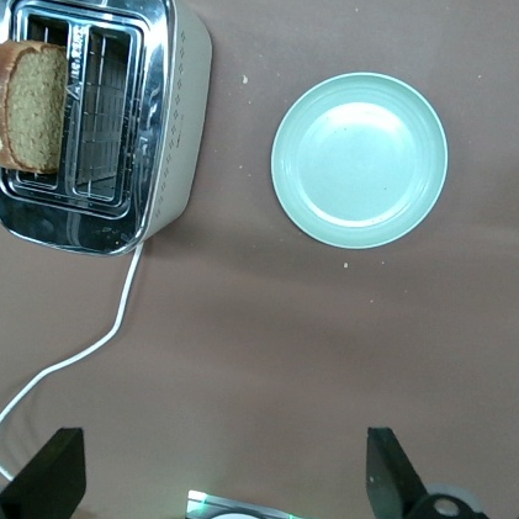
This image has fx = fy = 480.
From the wrist camera's view, on which side of the gripper, left or right, could another object sit while sharing the toaster's side?
Answer:
left
Which vertical line of a 3x3 composition grid lies closer to the toaster: right or left?
Answer:
left
